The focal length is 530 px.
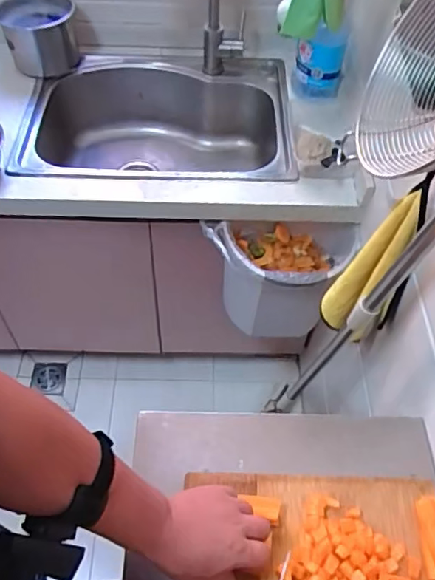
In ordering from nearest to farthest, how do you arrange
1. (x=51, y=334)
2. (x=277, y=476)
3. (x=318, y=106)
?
(x=277, y=476) → (x=318, y=106) → (x=51, y=334)

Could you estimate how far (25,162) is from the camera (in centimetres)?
103.4

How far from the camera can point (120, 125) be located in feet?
4.405

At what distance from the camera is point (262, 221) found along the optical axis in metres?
1.060

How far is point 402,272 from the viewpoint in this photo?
70.9 cm

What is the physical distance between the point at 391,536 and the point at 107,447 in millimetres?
376

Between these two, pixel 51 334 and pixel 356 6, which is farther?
pixel 51 334

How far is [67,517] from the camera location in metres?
0.461

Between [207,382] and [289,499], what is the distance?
3.190 feet

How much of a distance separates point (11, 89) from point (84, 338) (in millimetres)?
681

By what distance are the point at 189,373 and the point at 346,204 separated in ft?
2.698

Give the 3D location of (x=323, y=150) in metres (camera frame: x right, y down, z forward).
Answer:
(0.205, -0.269, 1.020)

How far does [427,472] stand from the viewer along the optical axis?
71.9 cm

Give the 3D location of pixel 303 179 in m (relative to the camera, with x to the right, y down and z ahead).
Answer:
(0.169, -0.218, 1.047)

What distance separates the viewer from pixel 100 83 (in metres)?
1.293

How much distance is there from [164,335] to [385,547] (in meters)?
0.944

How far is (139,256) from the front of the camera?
4.368ft

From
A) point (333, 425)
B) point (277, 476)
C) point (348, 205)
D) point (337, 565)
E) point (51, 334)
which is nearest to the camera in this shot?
point (337, 565)

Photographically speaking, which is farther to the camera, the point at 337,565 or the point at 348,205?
the point at 348,205

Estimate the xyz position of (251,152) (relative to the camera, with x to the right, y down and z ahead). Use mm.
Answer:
(87, -353, 1356)

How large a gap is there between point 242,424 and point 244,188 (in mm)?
486

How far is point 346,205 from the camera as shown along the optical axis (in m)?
1.020

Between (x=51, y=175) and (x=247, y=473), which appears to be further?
(x=51, y=175)
